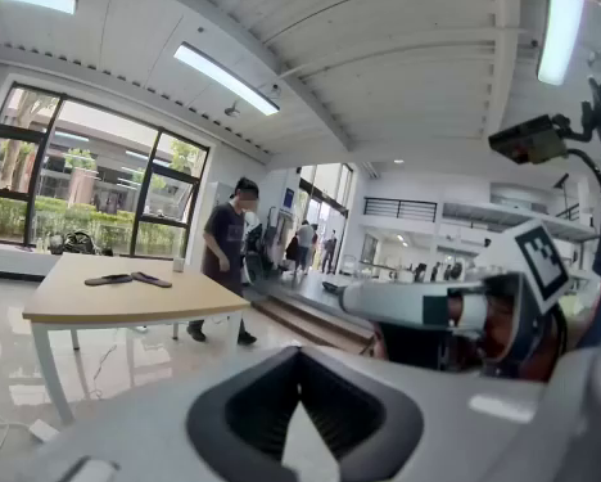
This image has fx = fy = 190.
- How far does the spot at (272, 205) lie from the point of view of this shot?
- about 428.0 cm
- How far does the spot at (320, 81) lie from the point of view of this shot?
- about 169.6 cm
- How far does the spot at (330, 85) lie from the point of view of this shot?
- about 173.0 cm
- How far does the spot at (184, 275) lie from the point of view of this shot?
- about 117.6 cm
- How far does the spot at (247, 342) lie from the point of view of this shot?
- about 165.6 cm
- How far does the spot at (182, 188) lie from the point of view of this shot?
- about 298.9 cm
